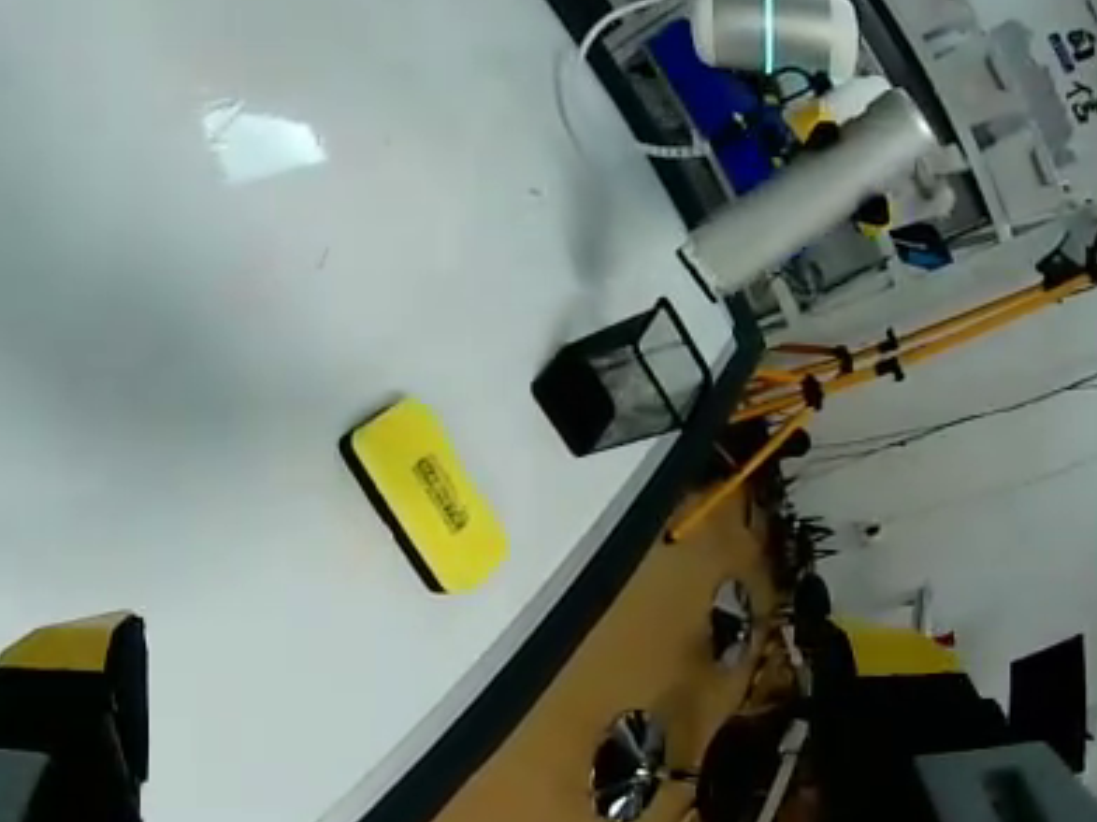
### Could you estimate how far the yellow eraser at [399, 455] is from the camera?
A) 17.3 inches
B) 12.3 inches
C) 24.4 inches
B

